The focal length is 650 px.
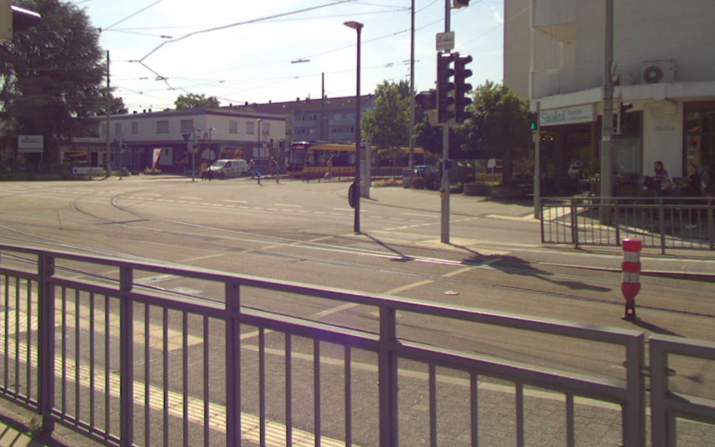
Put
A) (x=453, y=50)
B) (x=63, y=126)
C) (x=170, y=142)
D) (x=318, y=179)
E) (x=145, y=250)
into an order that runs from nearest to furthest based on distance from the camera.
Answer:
1. (x=145, y=250)
2. (x=453, y=50)
3. (x=318, y=179)
4. (x=63, y=126)
5. (x=170, y=142)

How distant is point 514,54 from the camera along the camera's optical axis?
3307 centimetres

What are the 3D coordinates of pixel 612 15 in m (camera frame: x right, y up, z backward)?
(6.87, 5.55, -18.39)

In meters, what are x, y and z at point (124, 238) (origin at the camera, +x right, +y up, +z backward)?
(-4.80, -0.34, -12.88)

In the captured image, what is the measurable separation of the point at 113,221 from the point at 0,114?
5011 centimetres

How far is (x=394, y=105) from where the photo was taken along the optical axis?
46381 mm

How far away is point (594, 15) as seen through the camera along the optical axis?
21.5m

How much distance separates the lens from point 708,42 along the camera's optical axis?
65.7 ft

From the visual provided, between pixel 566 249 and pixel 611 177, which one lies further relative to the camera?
pixel 611 177

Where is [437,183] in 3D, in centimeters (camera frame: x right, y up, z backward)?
(424, 217, -3626)

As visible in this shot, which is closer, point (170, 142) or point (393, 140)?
point (393, 140)

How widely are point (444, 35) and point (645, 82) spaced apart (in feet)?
33.2

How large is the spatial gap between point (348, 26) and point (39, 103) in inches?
2013

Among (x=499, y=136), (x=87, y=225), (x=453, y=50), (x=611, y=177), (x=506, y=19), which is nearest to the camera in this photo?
(x=453, y=50)

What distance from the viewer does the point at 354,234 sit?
14.8 m

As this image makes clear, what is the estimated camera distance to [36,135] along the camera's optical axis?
59522 mm

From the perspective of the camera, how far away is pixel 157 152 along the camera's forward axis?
213 ft

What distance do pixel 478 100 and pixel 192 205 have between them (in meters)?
41.3

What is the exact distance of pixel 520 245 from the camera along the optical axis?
13.9m

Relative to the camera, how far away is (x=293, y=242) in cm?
1326

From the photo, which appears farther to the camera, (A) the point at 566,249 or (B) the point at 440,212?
(B) the point at 440,212

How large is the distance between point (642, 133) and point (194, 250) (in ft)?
50.8

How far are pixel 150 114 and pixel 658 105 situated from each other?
62096 millimetres
